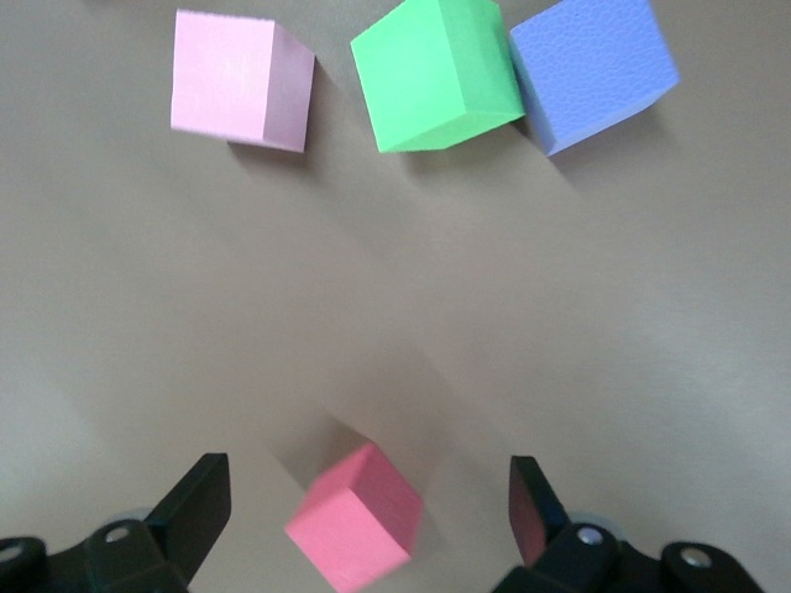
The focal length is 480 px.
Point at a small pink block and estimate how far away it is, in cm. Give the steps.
Pixel: (355, 518)
Endpoints: (311, 561), (407, 482)
Span in pixels = √((407 - 311)² + (561 - 482)²) = 124 px
Real span ≈ 8.3 cm
Distance = focal length · real span / span in pixels = 480 · 8.3 / 124 = 32.1 cm
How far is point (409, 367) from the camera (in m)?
0.338
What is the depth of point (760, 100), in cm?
26.8
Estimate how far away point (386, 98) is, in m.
0.252
